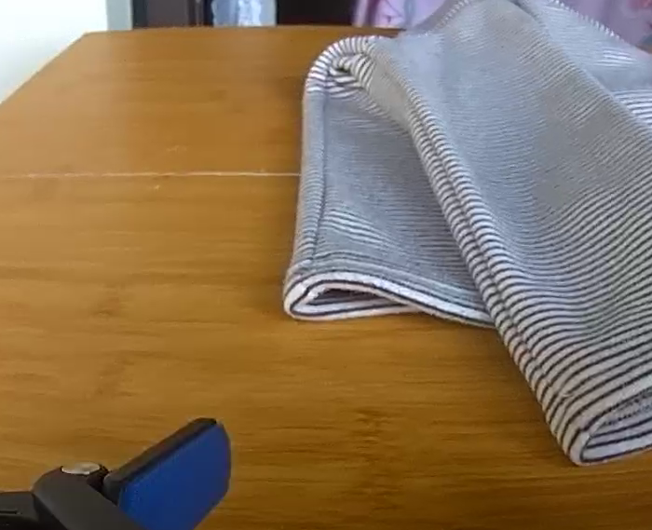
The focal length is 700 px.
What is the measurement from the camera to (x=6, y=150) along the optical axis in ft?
1.236

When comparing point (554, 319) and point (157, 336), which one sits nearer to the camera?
point (554, 319)

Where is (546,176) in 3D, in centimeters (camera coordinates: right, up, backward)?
(9.3, 3.8, -28.5)

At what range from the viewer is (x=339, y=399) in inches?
8.53

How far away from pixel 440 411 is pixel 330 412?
0.034 meters

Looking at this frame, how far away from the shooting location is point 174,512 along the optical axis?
0.118 meters

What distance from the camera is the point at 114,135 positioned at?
0.388 metres

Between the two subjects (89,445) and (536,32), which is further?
(536,32)

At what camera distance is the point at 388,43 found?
38.7 cm

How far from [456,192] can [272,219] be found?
83mm

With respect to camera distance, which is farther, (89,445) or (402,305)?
(402,305)

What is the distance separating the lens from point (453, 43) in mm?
398

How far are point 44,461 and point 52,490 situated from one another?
0.114 meters

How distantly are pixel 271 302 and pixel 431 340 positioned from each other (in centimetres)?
6.1

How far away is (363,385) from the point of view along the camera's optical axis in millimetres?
223

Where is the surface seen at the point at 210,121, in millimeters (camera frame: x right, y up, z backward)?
(-69, 83, -400)

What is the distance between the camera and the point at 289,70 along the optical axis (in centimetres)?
47.1

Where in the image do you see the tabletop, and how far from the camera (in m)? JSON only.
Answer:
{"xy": [75, 314], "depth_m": 0.254}
